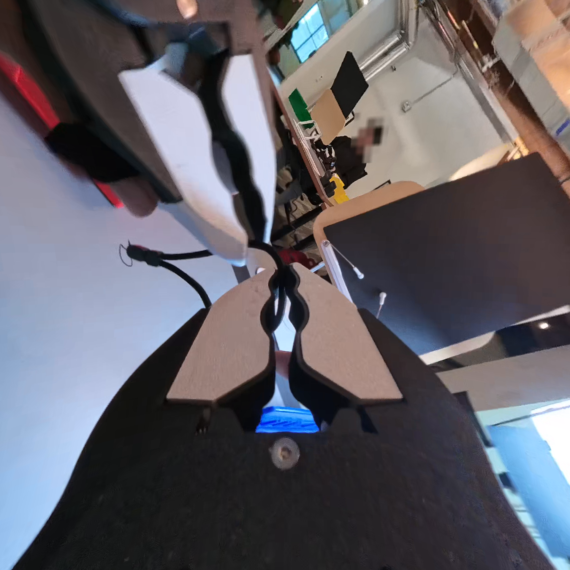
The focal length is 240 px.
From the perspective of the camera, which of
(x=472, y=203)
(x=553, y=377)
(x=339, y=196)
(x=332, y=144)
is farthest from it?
(x=553, y=377)

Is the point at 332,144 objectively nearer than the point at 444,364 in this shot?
Yes

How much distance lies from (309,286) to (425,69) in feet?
18.924

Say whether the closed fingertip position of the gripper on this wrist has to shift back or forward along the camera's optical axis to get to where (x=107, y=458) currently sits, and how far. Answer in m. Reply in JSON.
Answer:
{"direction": "back", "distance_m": 0.092}

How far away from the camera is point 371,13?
373.4 cm

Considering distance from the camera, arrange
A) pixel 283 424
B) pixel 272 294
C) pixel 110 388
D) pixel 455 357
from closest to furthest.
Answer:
pixel 272 294 < pixel 110 388 < pixel 283 424 < pixel 455 357

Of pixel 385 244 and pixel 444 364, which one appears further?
pixel 444 364

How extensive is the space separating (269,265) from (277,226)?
222.9 centimetres

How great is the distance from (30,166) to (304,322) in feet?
1.086

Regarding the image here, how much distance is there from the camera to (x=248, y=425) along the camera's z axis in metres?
0.265

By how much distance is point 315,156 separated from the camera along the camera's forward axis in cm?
210.0

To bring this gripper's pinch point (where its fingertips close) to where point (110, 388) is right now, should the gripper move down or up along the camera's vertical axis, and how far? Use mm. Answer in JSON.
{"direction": "down", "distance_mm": 105}

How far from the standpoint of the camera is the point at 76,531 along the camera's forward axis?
40mm

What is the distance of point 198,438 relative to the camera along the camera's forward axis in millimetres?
52

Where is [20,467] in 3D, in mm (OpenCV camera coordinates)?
(-181, 125, 164)

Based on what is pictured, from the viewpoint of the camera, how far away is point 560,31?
2.073 meters

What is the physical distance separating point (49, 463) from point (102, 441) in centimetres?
20.0

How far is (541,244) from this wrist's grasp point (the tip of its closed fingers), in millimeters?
549

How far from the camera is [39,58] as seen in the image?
0.224 ft

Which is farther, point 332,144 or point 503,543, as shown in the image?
point 332,144

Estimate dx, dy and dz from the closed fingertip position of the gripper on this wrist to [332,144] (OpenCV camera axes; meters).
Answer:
(0.483, -1.414, 2.277)

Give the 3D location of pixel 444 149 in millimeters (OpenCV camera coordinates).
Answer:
(2608, -2206, 3902)

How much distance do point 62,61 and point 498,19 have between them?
406.7cm

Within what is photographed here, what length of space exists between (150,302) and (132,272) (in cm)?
4.2

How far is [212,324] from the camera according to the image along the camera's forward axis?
3.44 inches

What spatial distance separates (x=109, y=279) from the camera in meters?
0.261

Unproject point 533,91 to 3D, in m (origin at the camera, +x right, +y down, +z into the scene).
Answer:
(2.381, -1.852, 2.290)
